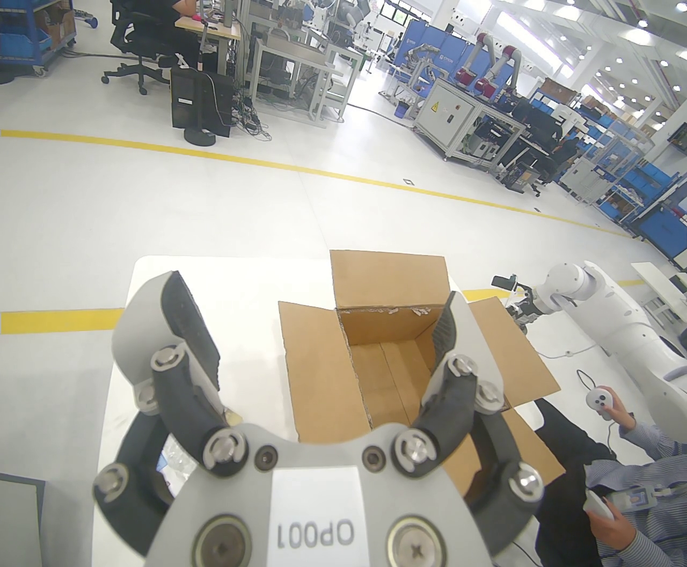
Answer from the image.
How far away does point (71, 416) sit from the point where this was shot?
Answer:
Its depth is about 80 cm.
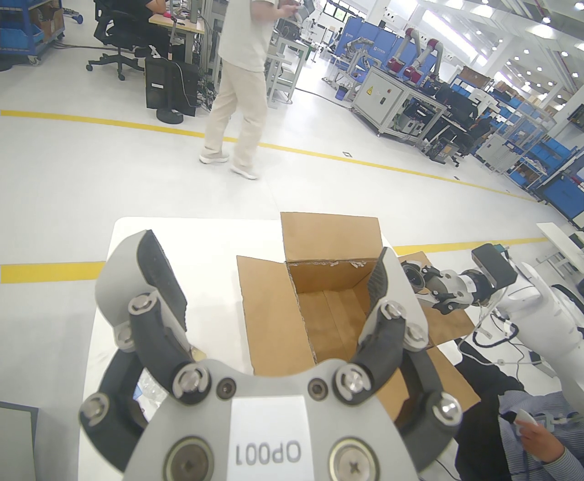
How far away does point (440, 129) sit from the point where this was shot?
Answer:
Its depth is about 428 cm.
